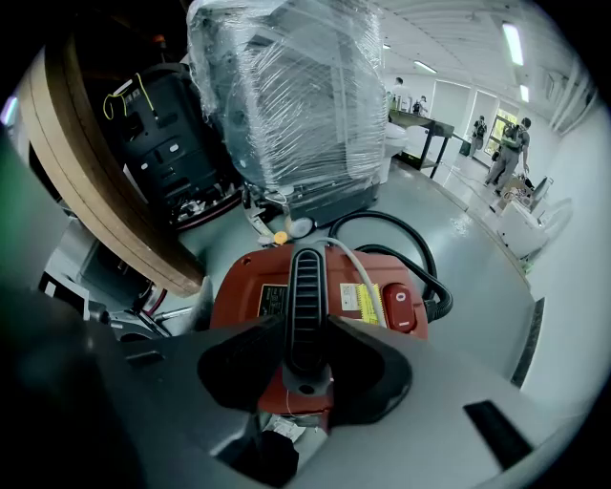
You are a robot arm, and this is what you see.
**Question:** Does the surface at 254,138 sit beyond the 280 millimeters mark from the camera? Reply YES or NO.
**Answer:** YES

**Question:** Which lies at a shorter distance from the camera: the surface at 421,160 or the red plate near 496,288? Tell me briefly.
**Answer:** I can't answer that: there isn't a red plate in the photo.

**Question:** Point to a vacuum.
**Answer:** 244,287

